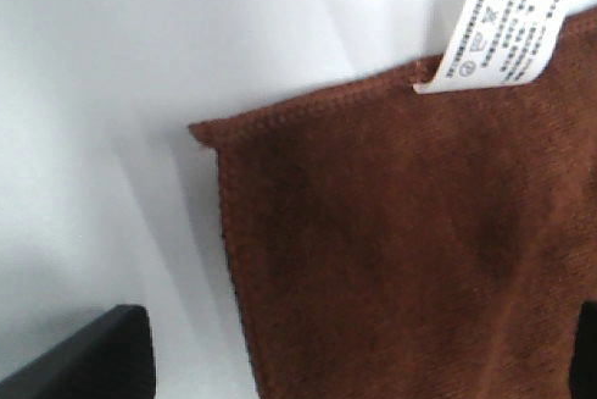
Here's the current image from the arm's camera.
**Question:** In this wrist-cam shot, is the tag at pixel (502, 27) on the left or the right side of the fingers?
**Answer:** right

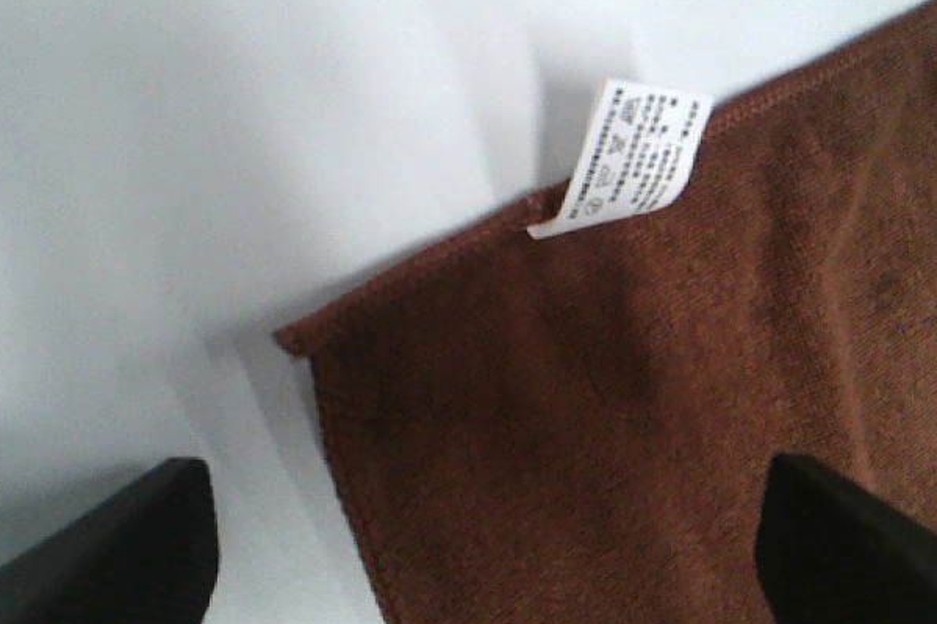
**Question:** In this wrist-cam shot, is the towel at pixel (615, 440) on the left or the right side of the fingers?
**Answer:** right

